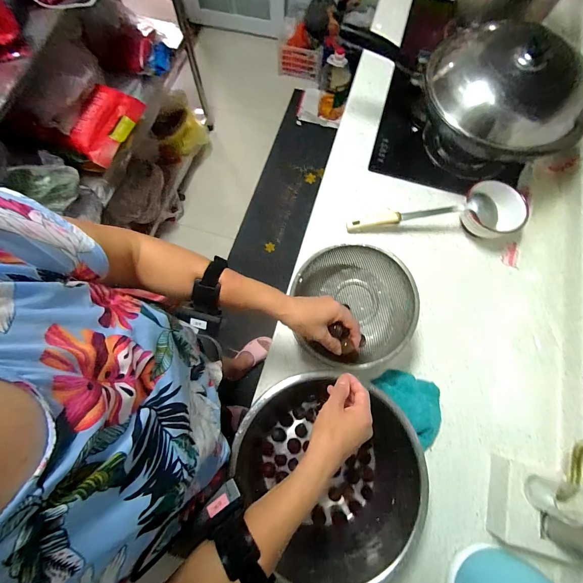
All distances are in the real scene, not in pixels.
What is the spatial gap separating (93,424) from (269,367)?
1.270ft

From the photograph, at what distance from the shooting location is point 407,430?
0.473m

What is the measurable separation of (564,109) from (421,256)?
37.8cm

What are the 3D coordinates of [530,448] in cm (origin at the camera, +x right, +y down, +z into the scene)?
(46.4, 30.6, 59.7)

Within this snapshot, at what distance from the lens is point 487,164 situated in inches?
29.47

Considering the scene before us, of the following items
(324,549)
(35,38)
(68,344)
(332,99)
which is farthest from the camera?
(332,99)

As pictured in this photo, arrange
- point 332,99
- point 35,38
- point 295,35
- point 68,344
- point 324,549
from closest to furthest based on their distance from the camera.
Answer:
point 68,344
point 324,549
point 35,38
point 332,99
point 295,35

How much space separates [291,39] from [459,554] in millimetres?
2631

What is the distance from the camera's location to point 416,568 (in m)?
0.501

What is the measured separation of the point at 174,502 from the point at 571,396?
0.708 m

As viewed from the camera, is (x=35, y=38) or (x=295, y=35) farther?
(x=295, y=35)

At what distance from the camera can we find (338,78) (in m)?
1.708

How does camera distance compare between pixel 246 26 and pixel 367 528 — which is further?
pixel 246 26

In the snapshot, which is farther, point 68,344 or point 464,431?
point 464,431

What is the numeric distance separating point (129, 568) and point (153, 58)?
1515 mm

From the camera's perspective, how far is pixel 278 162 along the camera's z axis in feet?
6.087

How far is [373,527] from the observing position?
1.612 feet

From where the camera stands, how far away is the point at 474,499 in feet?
1.787

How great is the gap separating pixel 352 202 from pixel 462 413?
51.7cm

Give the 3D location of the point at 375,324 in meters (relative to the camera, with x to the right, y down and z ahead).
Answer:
(0.161, 0.062, 0.588)

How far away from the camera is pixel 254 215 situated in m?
1.730

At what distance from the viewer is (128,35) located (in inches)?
44.27

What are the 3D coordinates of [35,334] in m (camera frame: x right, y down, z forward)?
(-0.190, 0.032, 0.228)
